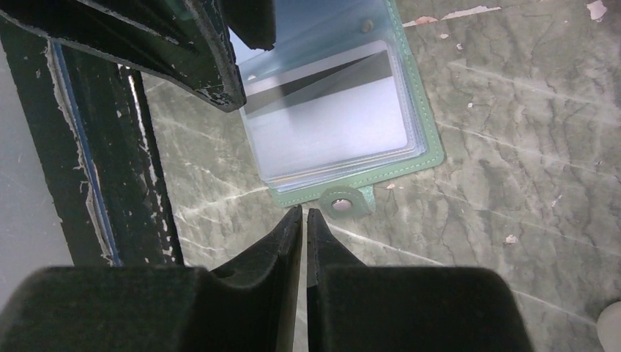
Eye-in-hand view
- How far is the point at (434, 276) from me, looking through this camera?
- 3.3 centimetres
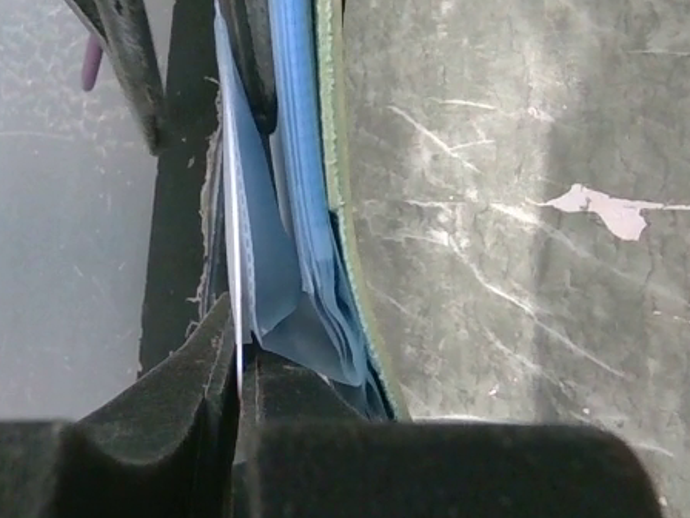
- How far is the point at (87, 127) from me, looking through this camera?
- 43.4 centimetres
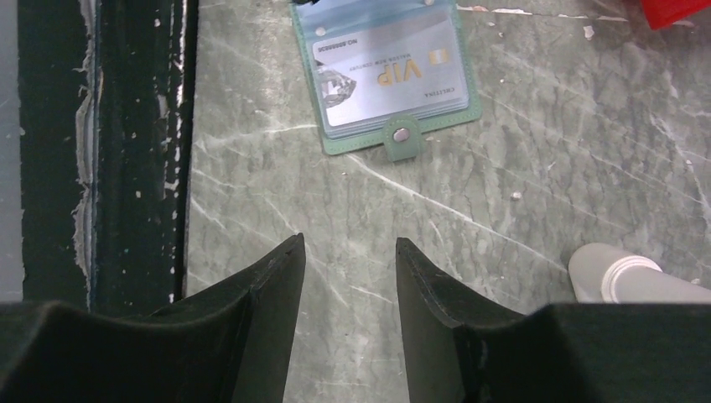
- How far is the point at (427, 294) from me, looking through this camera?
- 8.6 centimetres
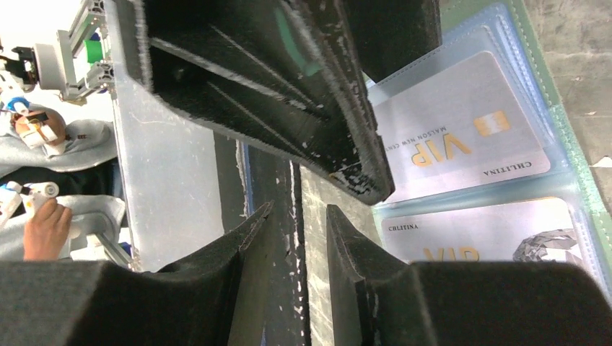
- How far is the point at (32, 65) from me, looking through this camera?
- 72.9 centimetres
